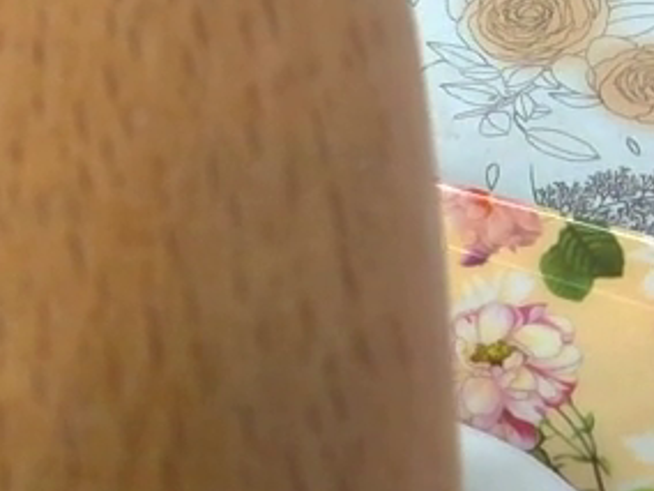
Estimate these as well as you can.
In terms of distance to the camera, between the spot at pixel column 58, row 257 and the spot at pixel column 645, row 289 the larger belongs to the spot at pixel column 645, row 289.
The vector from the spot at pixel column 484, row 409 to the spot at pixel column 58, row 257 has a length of 0.216 meters.
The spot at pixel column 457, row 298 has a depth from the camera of 0.272 meters.
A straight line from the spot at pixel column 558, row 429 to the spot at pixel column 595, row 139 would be 0.088 meters long.
